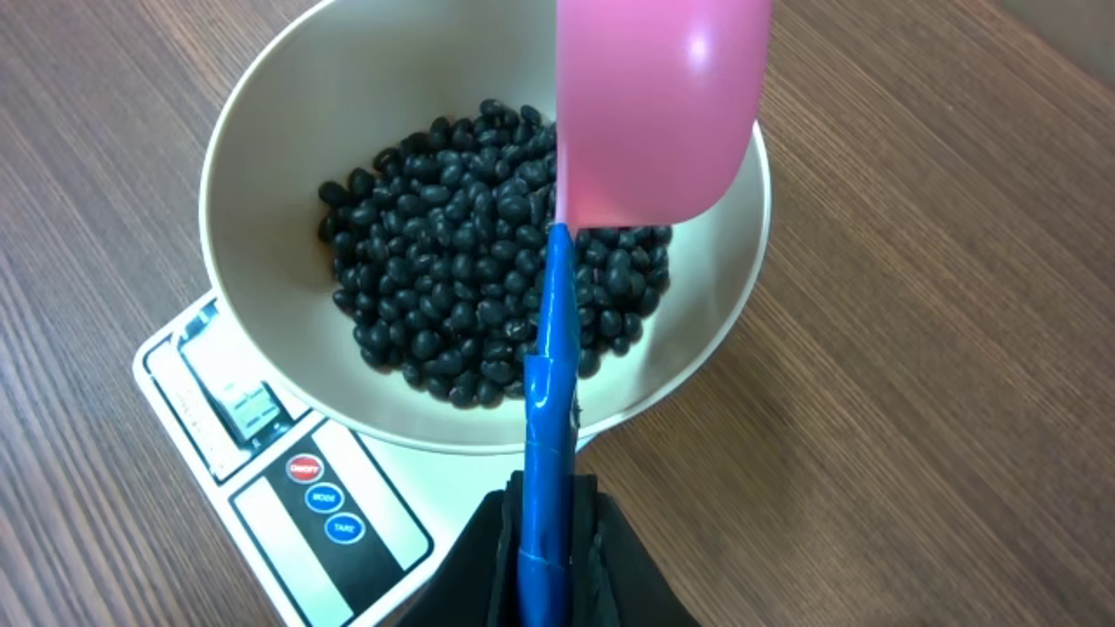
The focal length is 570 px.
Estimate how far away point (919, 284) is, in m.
0.266
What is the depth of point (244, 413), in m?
0.228
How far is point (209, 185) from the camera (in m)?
0.164
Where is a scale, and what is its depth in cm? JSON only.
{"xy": [342, 505], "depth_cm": 21.6}
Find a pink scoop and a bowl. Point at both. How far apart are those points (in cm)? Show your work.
Pink scoop: at (659, 58), depth ~ 10.0 cm
Bowl: at (377, 67), depth ~ 20.9 cm
Gap across the image ~ 9.6 cm
Depth gap = 20.9 - 10.0 = 10.9 cm
Total distance = sqrt(gap across the image**2 + depth gap**2) = sqrt(9.6**2 + 10.9**2) = 14.5 cm
